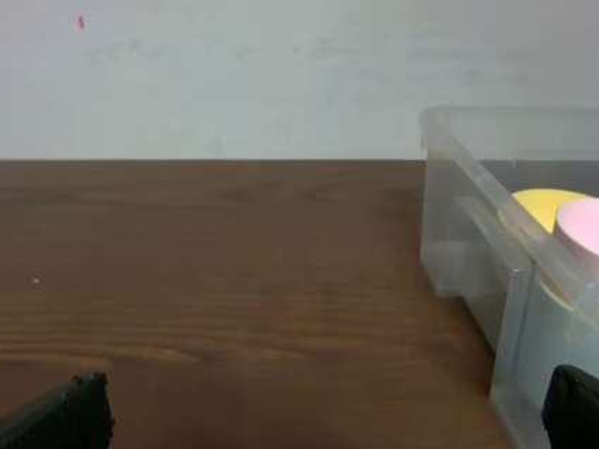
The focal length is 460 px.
The container at (x=497, y=279) and the spot at (x=393, y=235): how much farther off is the second one? -> roughly 19 cm
In this picture, how far from the camera is the spot at (x=470, y=448)? -> roughly 26 cm
What is the depth value of the spot at (x=103, y=315)? -> roughly 36 cm
is the spot at (x=31, y=394) behind the spot at (x=223, y=267) depth-wise
(Y/N) -> N
what is distance of the spot at (x=592, y=77) to the camera -> roughly 57 cm
Could you estimate how far the spot at (x=580, y=401) is from the camera? -> roughly 8 cm
